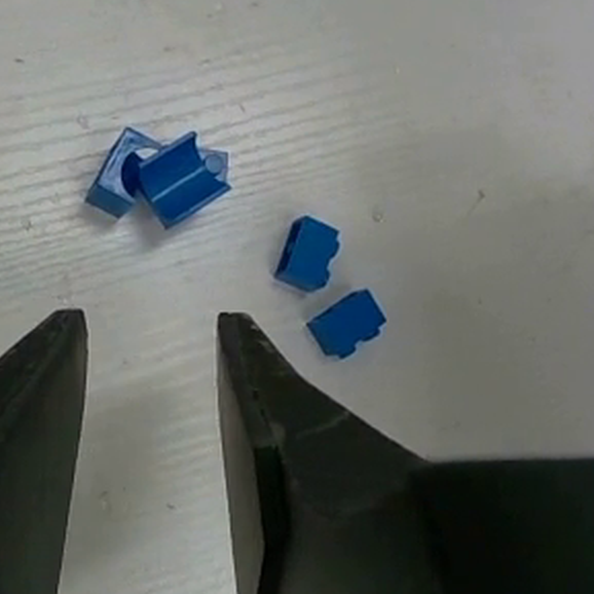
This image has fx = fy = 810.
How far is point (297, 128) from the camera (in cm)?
20.7
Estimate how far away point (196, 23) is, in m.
0.204
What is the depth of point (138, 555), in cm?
17.9
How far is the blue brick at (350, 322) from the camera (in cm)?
20.2
